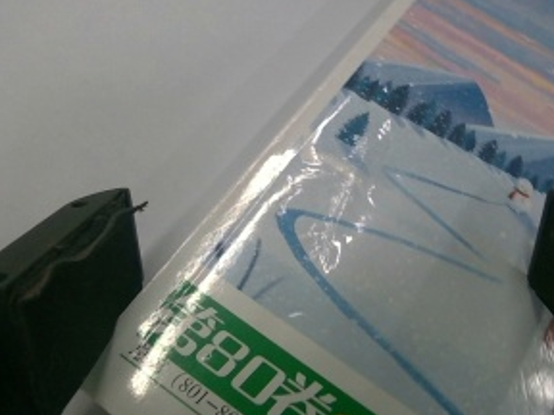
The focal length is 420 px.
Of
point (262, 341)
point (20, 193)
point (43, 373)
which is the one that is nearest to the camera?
point (43, 373)

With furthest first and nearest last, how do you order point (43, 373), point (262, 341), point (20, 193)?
1. point (20, 193)
2. point (262, 341)
3. point (43, 373)

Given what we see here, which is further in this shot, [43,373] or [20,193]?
[20,193]

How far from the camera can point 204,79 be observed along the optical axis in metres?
0.13

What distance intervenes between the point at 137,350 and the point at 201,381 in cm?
1.4

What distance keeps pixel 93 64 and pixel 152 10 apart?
0.03 m

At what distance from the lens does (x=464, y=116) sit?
0.400ft

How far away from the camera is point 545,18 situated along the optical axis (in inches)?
6.05

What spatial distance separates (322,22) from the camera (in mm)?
147

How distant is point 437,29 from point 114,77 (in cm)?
10.6

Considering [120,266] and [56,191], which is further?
[56,191]

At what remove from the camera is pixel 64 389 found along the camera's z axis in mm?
72

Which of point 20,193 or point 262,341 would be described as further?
point 20,193

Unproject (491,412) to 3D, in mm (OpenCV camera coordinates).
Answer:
(46, 44, 86)

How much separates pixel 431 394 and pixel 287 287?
0.04 metres

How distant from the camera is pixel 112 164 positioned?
0.12 meters

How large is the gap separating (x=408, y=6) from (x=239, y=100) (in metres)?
0.07

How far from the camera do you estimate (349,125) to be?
0.11 metres

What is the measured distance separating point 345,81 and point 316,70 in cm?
2.3

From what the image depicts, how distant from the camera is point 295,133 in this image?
4.13 inches

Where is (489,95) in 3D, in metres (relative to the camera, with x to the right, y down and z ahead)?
(0.068, -0.036, 0.129)

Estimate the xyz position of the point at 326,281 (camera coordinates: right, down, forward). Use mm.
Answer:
(11, 17, 93)

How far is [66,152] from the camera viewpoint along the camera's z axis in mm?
120
